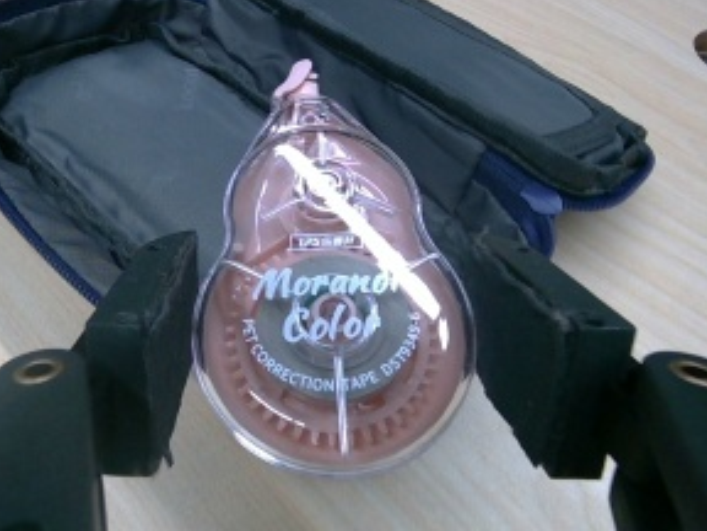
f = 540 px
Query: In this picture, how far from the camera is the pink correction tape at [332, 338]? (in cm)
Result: The depth is 8.0 cm.
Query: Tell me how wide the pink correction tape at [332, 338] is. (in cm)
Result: 4.2 cm wide.
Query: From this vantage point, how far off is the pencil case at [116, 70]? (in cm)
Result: It's 24.7 cm away.
